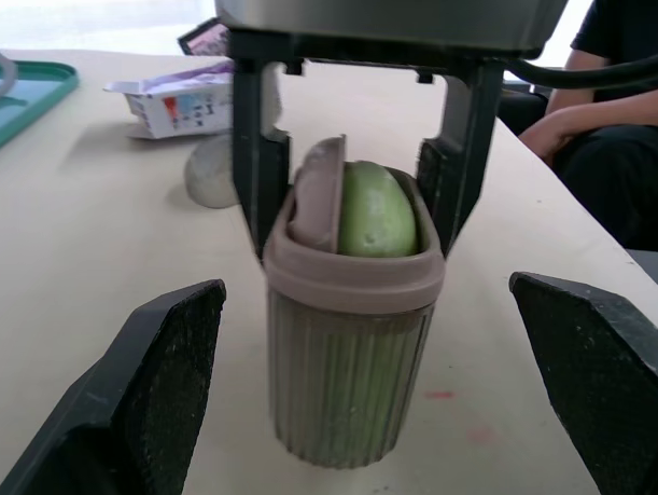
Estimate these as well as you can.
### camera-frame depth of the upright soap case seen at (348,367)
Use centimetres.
9.9 centimeters.

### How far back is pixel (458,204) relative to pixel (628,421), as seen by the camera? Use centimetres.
5.8 centimeters.

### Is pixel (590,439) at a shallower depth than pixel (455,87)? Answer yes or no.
Yes.

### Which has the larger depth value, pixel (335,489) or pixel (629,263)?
Pixel (629,263).

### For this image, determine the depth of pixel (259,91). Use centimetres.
10.8 centimeters.

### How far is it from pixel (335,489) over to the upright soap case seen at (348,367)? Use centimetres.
5.9 centimeters.

